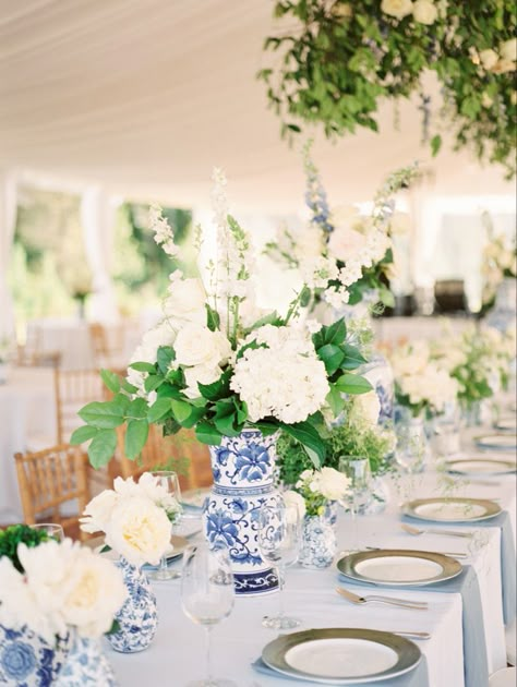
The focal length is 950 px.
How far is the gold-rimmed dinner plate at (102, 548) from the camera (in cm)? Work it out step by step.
Opposite edges: (87, 543), (189, 543)
Physical size ~ 23.0 cm
Size in the image = 189 - 87 = 102 px
Depth = focal length * physical size / size in the image = 950 * 23.0 / 102 = 214.2 cm
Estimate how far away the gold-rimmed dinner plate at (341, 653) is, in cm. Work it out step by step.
Opposite edges: (260, 656), (421, 656)
Physical size ~ 25.9 cm
Size in the image = 421 - 260 = 161 px
Depth = focal length * physical size / size in the image = 950 * 25.9 / 161 = 152.8 cm
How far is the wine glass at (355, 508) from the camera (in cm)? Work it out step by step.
Opposite edges: (347, 456), (361, 546)
Physical size ~ 19.8 cm
Size in the image = sqrt((361 - 347)**2 + (546 - 456)**2) = 91 px
Depth = focal length * physical size / size in the image = 950 * 19.8 / 91 = 206.7 cm
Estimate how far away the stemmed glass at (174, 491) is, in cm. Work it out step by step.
Opposite edges: (166, 470), (165, 580)
Physical size ~ 22.8 cm
Size in the image = sqrt((166 - 165)**2 + (580 - 470)**2) = 110 px
Depth = focal length * physical size / size in the image = 950 * 22.8 / 110 = 196.9 cm
